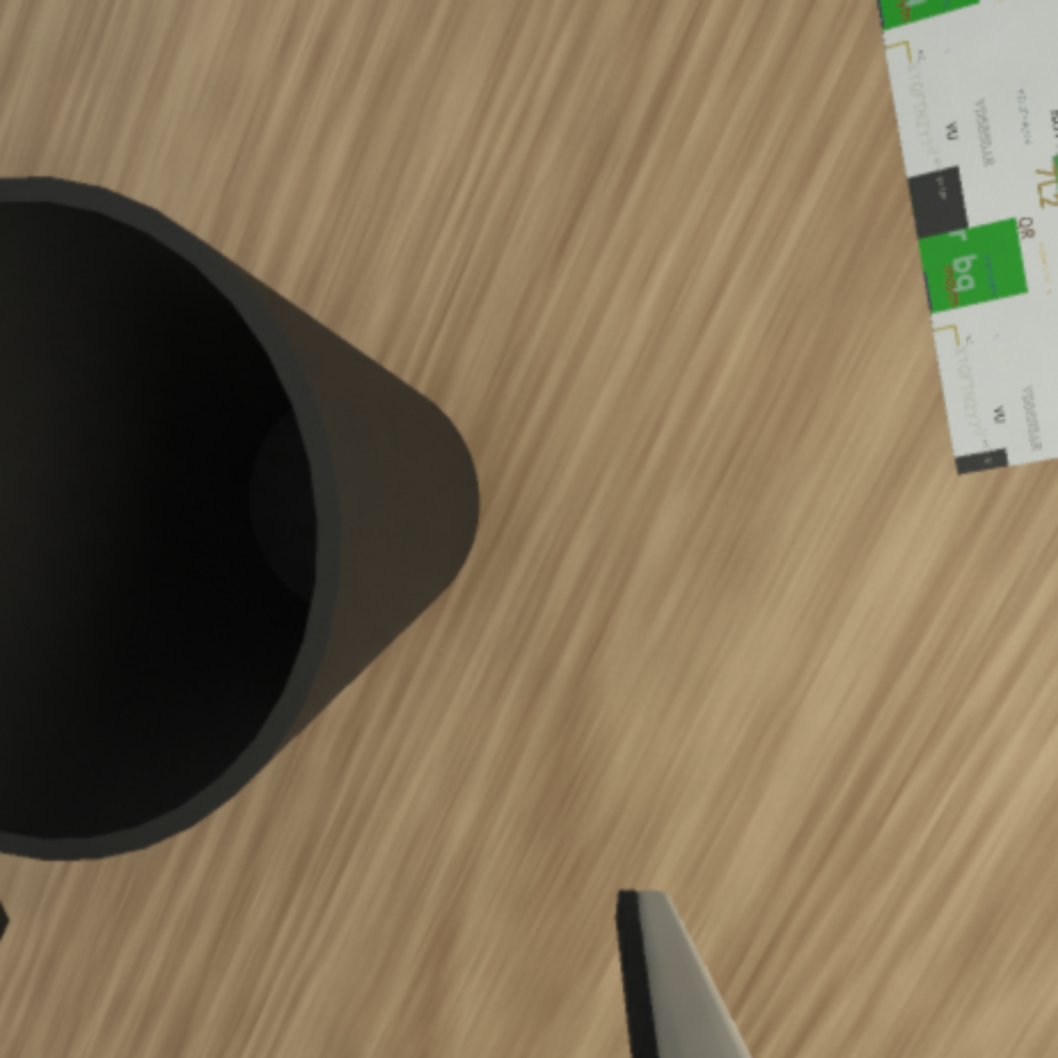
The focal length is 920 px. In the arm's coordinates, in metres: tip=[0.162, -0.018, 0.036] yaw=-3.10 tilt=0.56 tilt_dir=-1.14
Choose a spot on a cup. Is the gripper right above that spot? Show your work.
Cup: pixel (83, 516)
Going straight down, the gripper lands at: (498, 707)
Error right in the picture ~ -0.070 m
Error up in the picture ~ 0.048 m
Picture right, in the arm's axes = (cos(yaw), sin(yaw)) = (cos(-3.10), sin(-3.10)) = (-0.999, -0.042)
Picture up, in the arm's axes = (-sin(yaw), cos(yaw)) = (0.042, -0.999)
Move = error right * picture right + error up * picture up = -0.070 * (-0.999, -0.042) + 0.048 * (0.042, -0.999) = (0.072, -0.045) m
New position = tip + move = (0.162, -0.018) + (0.072, -0.045) = (0.234, -0.063) m
Length of the move = sqrt(0.072**2 + (-0.045)**2) = 0.085 m
Lined up (within 0.02 m)? 0.085 >= 0.02, so no
